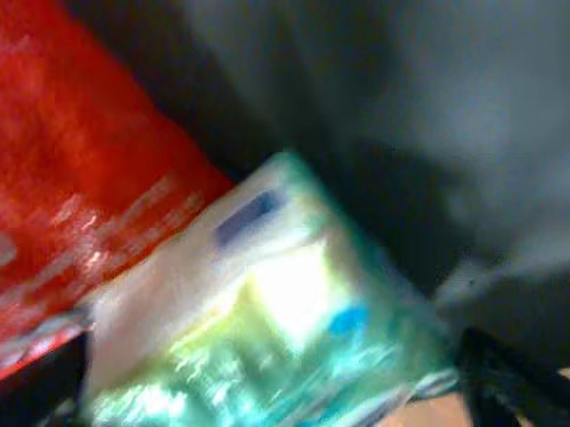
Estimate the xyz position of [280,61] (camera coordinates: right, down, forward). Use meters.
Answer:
(-0.001, -0.032, 0.080)

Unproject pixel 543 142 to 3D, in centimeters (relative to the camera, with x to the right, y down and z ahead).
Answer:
(5.8, -1.6, 8.6)

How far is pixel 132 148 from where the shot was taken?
78 millimetres

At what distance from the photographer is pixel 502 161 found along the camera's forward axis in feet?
0.292

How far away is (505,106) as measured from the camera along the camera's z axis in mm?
81

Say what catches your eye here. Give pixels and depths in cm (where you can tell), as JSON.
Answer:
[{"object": "red packet", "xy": [8, 203]}, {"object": "pale green packet", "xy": [271, 310], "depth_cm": 7.1}]

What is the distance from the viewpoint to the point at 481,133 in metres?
0.085

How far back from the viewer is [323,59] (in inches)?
3.13

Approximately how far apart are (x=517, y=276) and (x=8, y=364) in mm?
138

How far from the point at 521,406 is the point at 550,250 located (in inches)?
2.05

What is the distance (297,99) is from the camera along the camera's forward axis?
0.278 ft

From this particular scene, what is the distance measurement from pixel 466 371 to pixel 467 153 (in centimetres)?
5.1

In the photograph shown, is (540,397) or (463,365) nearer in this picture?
(540,397)

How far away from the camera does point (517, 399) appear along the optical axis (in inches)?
2.78

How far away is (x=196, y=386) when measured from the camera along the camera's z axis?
0.231 feet

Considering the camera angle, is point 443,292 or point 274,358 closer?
point 274,358

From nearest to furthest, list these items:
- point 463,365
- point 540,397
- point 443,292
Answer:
point 540,397
point 463,365
point 443,292
